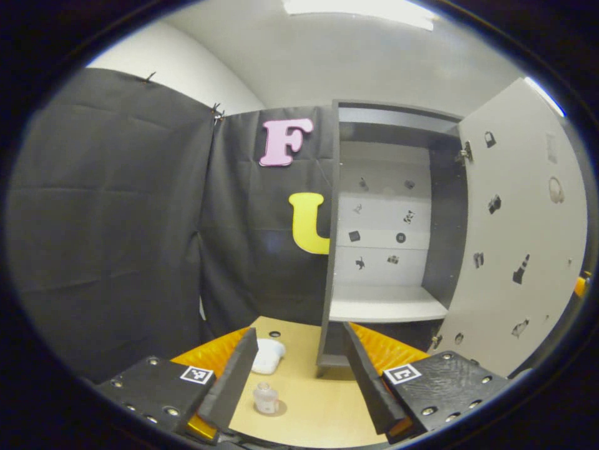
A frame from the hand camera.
**More than 40 in between the camera and point column 341, row 300?**
no

**Is point column 299, row 361 nearer to the camera than point column 259, row 114, or the other way round?**
point column 299, row 361

**How far does the camera sit from point column 313, row 237? [inches] Digits only.**
36.1

**Point column 263, row 163 is how far from the camera? [inches] Digits only.**
39.5

**Depth reading at point column 152, row 204? [inches] Digits only.**
28.3

